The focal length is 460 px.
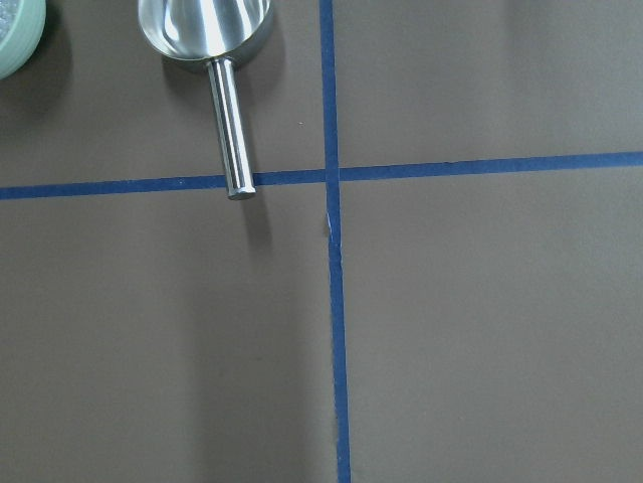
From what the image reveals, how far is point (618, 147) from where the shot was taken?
0.337 metres

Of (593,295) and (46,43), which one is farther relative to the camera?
(46,43)

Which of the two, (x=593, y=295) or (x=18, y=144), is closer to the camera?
(x=593, y=295)

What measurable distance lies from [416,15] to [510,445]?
327mm

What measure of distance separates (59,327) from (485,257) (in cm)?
33.8

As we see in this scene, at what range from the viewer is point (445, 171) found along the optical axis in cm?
34.7

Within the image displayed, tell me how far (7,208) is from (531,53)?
425 mm

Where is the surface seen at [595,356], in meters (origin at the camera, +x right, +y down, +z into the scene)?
(0.199, 0.085, 0.338)

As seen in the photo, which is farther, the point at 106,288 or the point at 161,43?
the point at 106,288

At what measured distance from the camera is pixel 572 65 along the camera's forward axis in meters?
0.339

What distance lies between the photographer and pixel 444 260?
1.138 feet

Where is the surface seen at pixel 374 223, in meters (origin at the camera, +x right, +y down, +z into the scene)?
(0.039, -0.012, 0.351)

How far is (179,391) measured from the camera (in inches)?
14.33

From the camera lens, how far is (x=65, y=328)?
37.1 centimetres

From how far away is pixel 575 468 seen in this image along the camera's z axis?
0.340m

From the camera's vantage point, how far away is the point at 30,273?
0.374 metres

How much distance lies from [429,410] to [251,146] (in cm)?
24.1

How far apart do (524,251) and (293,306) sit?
6.96 inches

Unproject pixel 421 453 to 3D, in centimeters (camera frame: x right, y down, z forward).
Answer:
(7.4, 16.0, 34.9)

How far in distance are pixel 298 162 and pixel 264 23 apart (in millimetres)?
99

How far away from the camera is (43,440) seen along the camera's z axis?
373 mm
